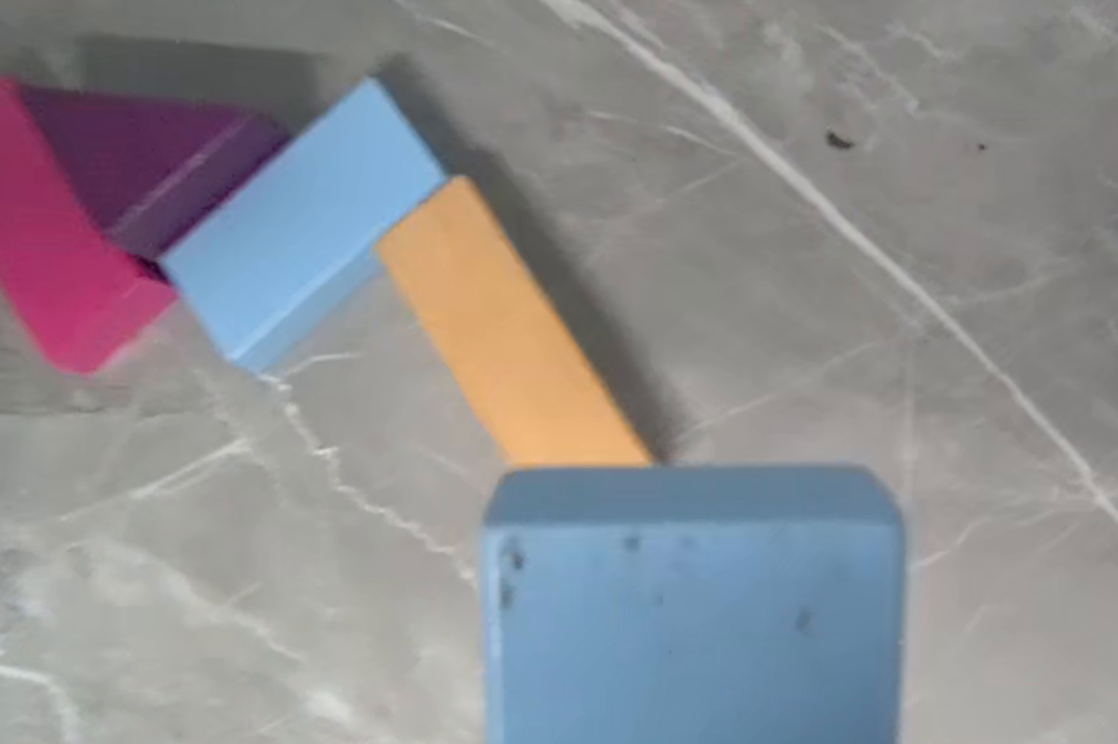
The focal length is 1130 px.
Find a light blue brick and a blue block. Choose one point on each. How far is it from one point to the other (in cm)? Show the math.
Light blue brick: pixel (268, 266), depth ≈ 24.6 cm
Blue block: pixel (692, 601), depth ≈ 7.4 cm
Difference across the image ≈ 9.5 cm
Depth difference = 24.6 − 7.4 = 17.2 cm
Distance = √(difference across the image² + depth difference²) = √(9.5² + 17.2²) = 19.6 cm
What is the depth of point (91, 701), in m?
0.258
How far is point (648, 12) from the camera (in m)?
0.256
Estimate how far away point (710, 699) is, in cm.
7.5
